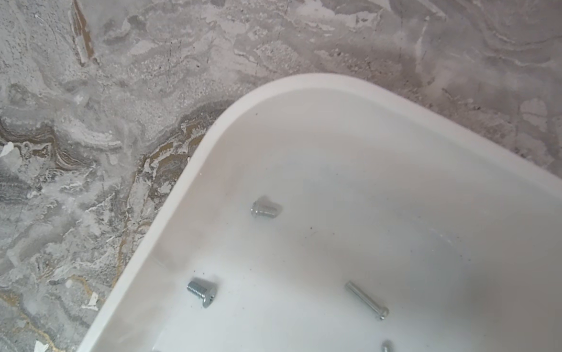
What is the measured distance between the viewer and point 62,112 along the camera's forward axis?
0.202m

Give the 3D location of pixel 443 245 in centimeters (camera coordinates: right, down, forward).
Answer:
(8.2, 3.5, 19.0)

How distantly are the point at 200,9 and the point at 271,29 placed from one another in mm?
50

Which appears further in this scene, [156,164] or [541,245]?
[156,164]

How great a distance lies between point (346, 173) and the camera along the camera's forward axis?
19.2 cm

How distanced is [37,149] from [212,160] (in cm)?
15.4

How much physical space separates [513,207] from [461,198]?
1.7 cm

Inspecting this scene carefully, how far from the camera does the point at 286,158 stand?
0.633 feet

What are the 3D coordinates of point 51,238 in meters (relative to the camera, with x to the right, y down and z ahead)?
(-0.154, 0.039, 0.186)

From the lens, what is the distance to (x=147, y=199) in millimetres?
193

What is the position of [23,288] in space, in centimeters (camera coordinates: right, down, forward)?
(-17.3, 7.0, 18.0)

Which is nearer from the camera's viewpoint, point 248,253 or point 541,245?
point 541,245

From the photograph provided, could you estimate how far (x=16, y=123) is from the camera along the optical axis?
199mm

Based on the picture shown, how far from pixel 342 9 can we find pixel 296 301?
0.165 metres

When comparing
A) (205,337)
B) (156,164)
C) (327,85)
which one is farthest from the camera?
(156,164)

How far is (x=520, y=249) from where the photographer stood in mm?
165

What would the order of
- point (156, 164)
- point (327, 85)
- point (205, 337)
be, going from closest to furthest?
point (327, 85) → point (205, 337) → point (156, 164)

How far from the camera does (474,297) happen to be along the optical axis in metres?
0.186

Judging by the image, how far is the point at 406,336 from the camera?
18.2 cm

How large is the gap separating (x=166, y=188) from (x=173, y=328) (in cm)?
8.0

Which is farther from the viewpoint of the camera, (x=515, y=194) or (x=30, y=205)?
(x=30, y=205)

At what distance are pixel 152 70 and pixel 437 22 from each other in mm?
173

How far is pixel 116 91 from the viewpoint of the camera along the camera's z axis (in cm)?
20.5
